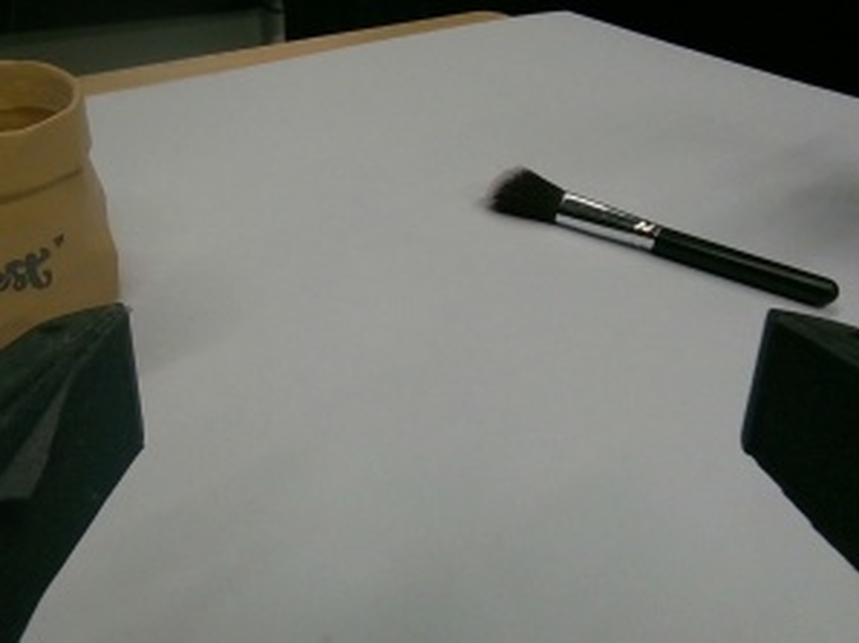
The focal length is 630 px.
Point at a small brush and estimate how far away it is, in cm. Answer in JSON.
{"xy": [526, 197], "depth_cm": 29.9}
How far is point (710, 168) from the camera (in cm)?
36.7
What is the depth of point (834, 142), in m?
0.410
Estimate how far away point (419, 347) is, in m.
0.228
